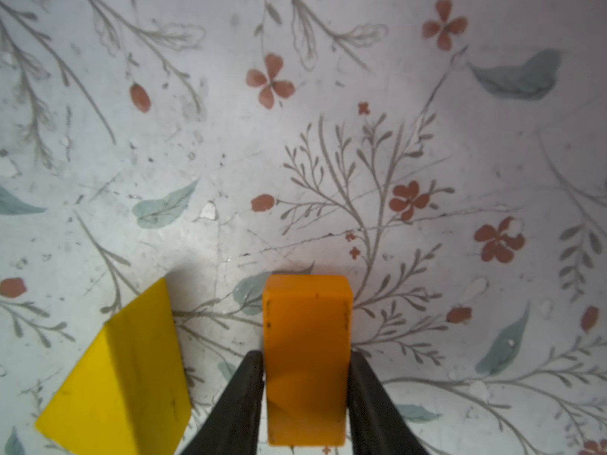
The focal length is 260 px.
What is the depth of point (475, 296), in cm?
9.5
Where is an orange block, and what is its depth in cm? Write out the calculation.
Pixel: (305, 302)
Opposite edges: (264, 360), (349, 361)
Span in pixels = √((349 - 264)² + (361 - 360)²) = 85 px
Actual span ≈ 2.8 cm
Distance = focal length · actual span / span in pixels = 260 · 2.8 / 85 = 8.6 cm
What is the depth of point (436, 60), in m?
0.08
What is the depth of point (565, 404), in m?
0.10
